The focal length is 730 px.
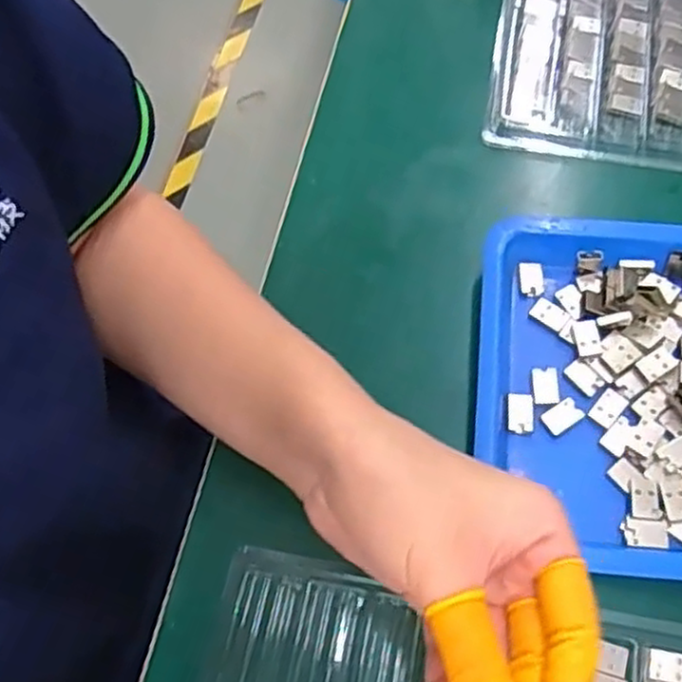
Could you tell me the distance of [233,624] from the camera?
0.32 m

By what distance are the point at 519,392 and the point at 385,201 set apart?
0.13 m

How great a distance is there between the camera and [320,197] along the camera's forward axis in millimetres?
410

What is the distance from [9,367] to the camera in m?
0.24

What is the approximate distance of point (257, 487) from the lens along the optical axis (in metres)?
0.35

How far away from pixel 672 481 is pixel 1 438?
0.883 ft

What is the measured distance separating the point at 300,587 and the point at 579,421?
0.487ft

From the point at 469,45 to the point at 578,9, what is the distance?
0.237ft

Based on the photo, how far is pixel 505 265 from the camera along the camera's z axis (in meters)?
0.37

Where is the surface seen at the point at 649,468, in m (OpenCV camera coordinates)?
(0.142, 0.058, 0.321)

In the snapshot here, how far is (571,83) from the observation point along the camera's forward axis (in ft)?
1.39

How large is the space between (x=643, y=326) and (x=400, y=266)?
12.9 cm

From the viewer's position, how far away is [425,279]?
391 mm

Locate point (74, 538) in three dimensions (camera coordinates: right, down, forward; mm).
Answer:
(-93, 70, 272)

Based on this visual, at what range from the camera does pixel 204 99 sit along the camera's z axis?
1.46 meters

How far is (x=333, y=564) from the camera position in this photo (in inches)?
12.93

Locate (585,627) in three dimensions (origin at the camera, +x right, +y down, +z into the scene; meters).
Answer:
(0.079, 0.091, 0.227)
